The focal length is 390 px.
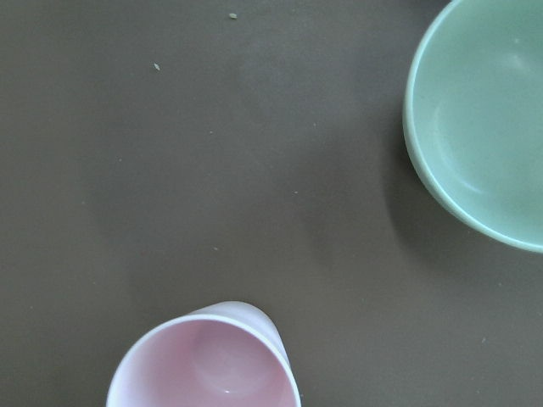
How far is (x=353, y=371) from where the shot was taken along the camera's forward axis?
23.2cm

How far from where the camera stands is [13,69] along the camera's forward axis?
252mm

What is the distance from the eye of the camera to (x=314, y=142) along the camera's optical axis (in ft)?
0.789

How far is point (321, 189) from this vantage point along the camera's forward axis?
0.239 m

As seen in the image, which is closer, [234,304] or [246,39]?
[234,304]

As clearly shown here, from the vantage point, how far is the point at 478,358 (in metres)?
0.229

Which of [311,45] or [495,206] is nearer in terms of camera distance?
[495,206]

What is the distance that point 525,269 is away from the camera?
230mm

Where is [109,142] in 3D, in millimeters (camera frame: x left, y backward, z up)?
(102, -247, 37)

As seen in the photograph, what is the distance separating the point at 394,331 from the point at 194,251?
0.421 feet

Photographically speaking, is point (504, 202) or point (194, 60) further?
point (194, 60)

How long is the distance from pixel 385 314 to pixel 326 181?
86 mm

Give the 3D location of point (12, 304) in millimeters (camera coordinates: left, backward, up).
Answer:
(162, -243, -64)

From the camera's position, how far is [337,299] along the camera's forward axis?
23.4cm

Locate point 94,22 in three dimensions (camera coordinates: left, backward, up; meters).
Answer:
(0.114, -0.252, 0.116)

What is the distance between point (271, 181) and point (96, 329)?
0.140m

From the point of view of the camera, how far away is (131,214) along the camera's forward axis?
243 mm

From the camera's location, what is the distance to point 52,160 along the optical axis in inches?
9.75

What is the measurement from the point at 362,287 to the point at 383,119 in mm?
102

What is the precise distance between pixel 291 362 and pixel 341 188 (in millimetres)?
108

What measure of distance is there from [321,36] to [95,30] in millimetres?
144
